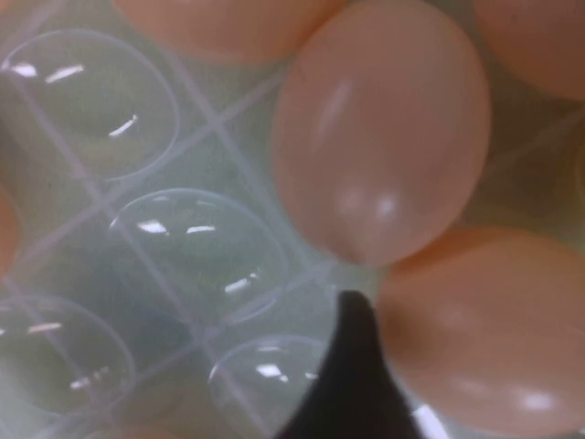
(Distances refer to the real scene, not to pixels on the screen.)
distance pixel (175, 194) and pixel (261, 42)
~6.1 centimetres.
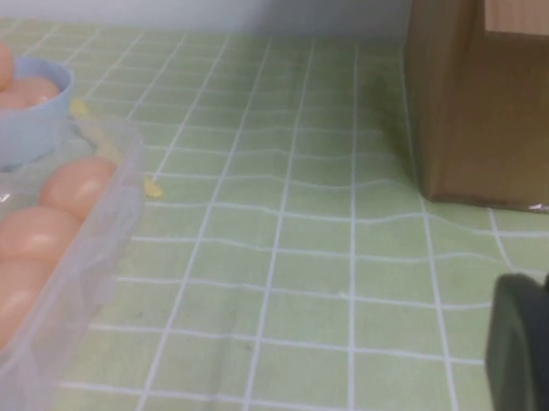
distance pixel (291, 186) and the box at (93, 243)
~18.7 centimetres.
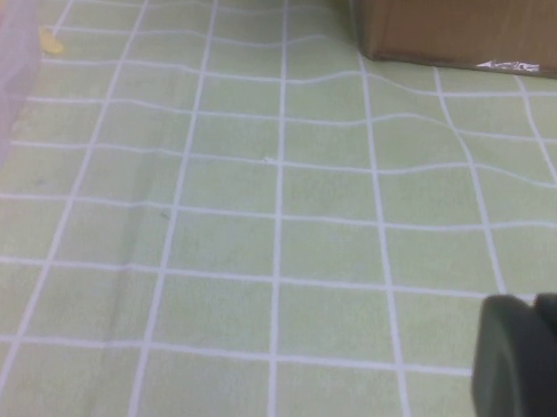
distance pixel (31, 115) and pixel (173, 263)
~13.6 centimetres.
